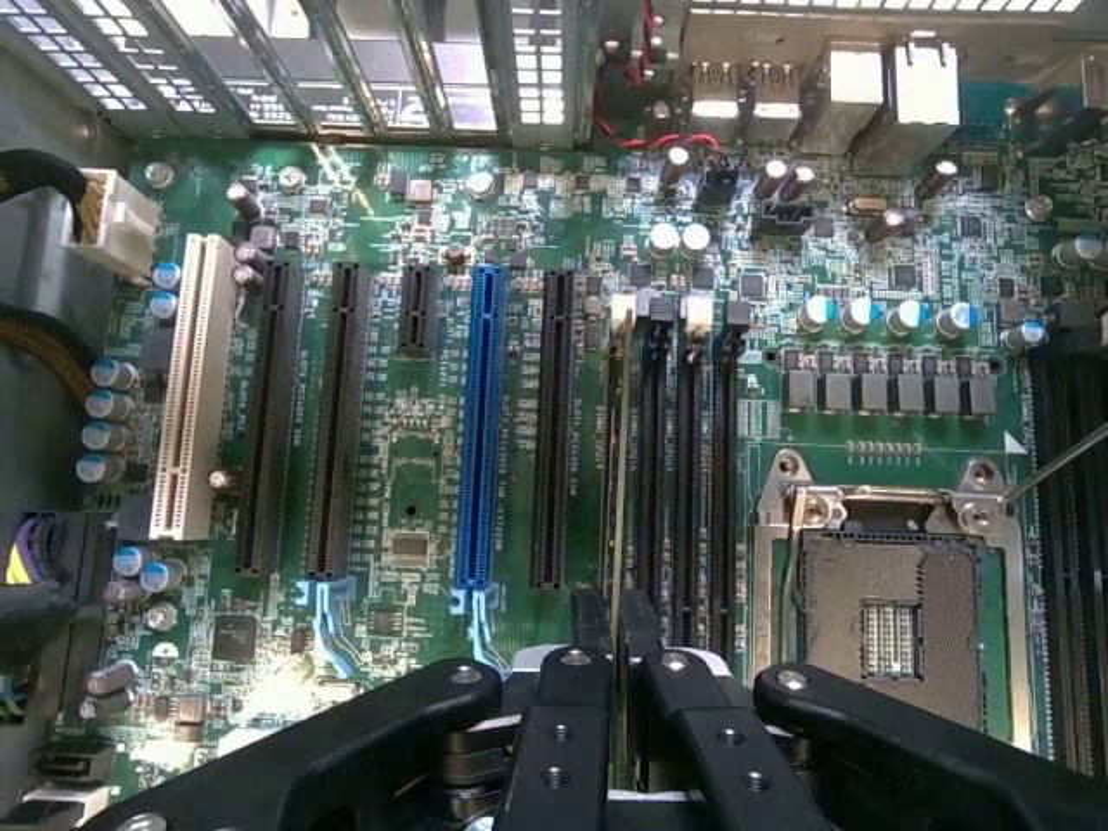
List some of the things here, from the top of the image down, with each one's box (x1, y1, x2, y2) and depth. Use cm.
1. green motherboard: [57, 142, 1108, 798]; 19.2 cm
2. white power connector: [61, 170, 161, 284]; 18.6 cm

